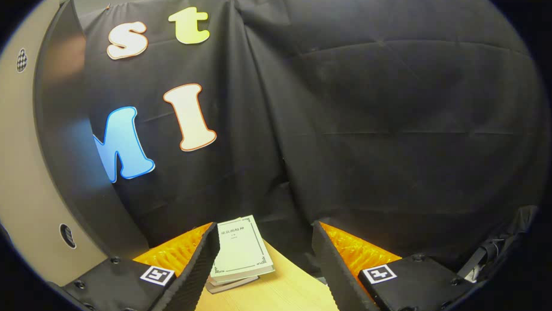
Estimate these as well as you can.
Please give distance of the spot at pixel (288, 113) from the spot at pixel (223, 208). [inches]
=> They're about 20.0 inches apart.
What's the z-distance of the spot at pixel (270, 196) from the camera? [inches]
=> 31.5 inches or so.
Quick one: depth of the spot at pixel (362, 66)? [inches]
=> It's 20.6 inches away.
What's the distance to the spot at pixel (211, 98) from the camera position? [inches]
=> 28.0 inches from the camera.
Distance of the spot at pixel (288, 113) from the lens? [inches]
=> It's about 27.4 inches away.
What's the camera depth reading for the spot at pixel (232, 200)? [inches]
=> Its depth is about 30.8 inches.
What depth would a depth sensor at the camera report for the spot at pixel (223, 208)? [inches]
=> 29.6 inches.
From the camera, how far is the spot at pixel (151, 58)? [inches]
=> Roughly 21.6 inches.
